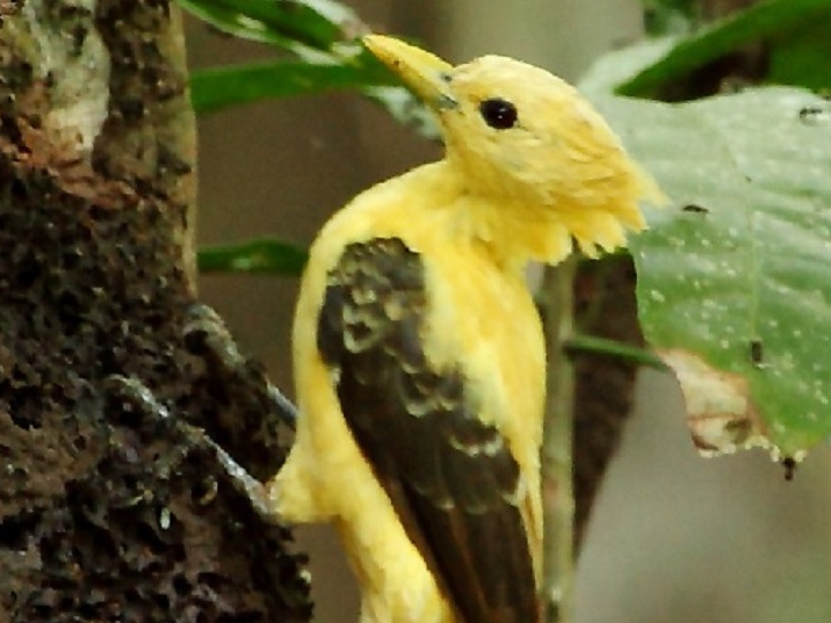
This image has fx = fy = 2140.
the large green leaf at column 769, row 261 depth (from camera): 0.541 meters
camera range to the green leaf at column 269, row 82: 0.680 meters
range to the spot at column 79, row 95: 0.583 meters
the spot at column 429, row 243 z distance from camera: 0.621 meters
the spot at column 499, row 281 distance from lens: 0.630 meters
distance from the large green leaf at column 769, row 261 to the green leaf at column 269, row 82: 0.207 meters
distance camera to the spot at column 45, row 325: 0.568 meters
